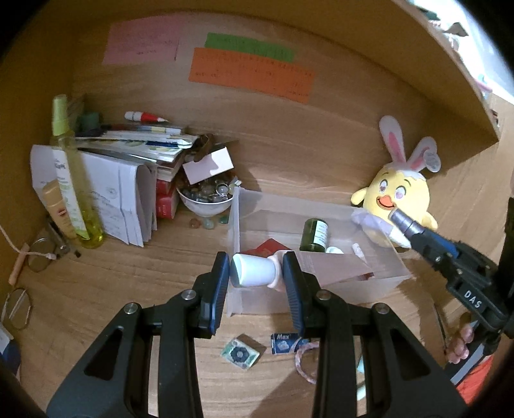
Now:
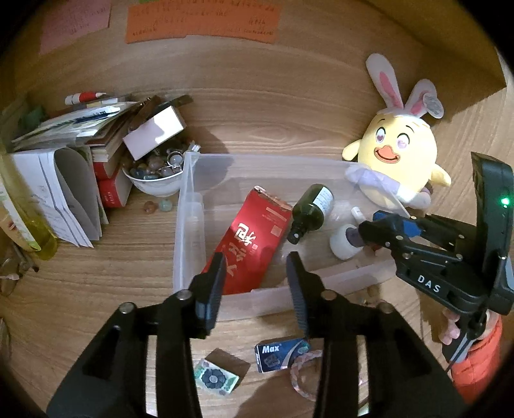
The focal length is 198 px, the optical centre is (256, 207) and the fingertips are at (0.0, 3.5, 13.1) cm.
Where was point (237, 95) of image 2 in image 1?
[273, 144]
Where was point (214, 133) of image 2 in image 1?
[251, 172]
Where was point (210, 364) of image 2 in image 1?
[238, 343]
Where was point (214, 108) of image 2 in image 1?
[253, 151]
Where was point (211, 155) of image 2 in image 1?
[251, 191]
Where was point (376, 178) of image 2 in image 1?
[375, 221]
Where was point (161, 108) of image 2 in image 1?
[217, 147]
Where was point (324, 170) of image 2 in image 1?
[333, 212]
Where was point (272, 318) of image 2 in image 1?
[285, 315]
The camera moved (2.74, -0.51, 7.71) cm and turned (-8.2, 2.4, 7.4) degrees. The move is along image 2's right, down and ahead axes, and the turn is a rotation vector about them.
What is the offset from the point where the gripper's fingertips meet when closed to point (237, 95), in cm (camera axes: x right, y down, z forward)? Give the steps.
Match in image 1: (273, 144)
Lens distortion: too large to triangulate
Depth ≈ 25.9 cm
Right of the camera ≈ -2.9 cm
Down from the camera ≈ -16.6 cm
Offset = (right, down, depth) − fingertips = (-2.9, -16.6, 25.9) − (0.0, 3.5, 13.1) = (-2.9, -20.1, 12.8) cm
Between the fingers? no
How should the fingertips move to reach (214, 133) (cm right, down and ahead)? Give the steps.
Match in image 1: (251, 172)
Lens distortion: too large to triangulate
Depth ≈ 29.4 cm
Right of the camera ≈ -6.8 cm
Down from the camera ≈ -11.8 cm
Offset = (right, down, depth) − fingertips = (-6.8, -11.8, 29.4) − (0.0, 3.5, 13.1) = (-6.8, -15.3, 16.3) cm
Between the fingers? no
